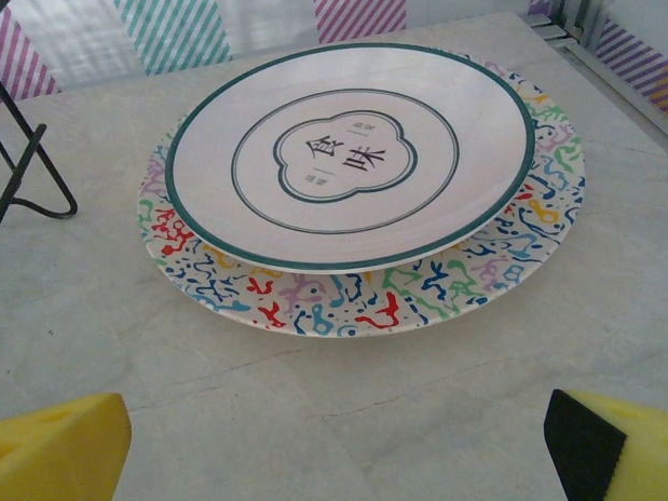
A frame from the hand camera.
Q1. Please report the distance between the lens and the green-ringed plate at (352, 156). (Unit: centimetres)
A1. 25

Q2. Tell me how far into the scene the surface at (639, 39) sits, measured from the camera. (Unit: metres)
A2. 0.37

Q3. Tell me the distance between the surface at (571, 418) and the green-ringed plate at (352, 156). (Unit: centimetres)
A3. 19

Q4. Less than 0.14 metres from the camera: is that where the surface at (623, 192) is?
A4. no

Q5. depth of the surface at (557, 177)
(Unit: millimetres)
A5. 221

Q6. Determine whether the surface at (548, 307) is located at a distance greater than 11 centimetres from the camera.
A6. yes

